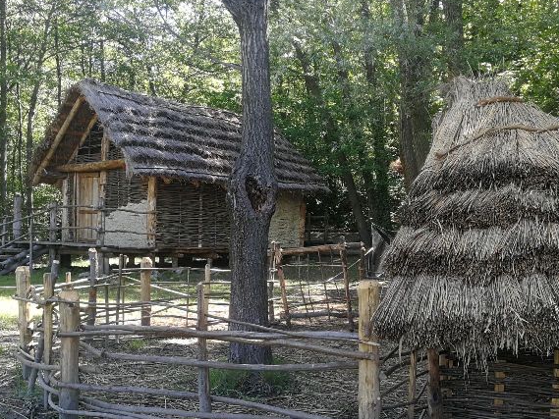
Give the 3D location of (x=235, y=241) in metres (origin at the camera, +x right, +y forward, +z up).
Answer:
(-0.44, 6.70, -0.33)

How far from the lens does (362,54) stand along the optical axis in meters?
13.9

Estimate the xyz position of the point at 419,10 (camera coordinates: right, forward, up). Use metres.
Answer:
(2.97, 13.93, 4.21)

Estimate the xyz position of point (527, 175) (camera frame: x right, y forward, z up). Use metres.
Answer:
(2.01, 5.25, 0.28)

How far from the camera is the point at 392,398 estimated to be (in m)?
6.43

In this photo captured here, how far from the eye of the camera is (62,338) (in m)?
5.77

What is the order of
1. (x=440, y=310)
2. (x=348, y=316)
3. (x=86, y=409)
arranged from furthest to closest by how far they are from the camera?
(x=348, y=316) > (x=86, y=409) > (x=440, y=310)

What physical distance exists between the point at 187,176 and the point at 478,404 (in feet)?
38.2

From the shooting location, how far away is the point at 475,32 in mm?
16791

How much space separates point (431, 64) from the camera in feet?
42.3

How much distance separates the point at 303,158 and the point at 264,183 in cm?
1437

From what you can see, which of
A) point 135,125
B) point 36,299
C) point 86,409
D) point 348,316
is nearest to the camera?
point 86,409

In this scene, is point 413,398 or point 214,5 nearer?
point 413,398

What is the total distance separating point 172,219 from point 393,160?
8556 millimetres

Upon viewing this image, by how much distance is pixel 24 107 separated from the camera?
103 ft

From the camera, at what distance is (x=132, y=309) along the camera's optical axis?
875cm

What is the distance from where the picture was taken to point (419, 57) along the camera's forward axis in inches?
514

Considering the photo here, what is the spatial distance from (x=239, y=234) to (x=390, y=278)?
194cm

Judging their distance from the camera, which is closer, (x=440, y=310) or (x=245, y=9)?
(x=440, y=310)

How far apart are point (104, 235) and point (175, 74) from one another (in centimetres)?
1020

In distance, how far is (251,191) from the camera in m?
6.67

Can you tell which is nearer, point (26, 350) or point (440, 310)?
point (440, 310)

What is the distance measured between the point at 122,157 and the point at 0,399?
11.4m
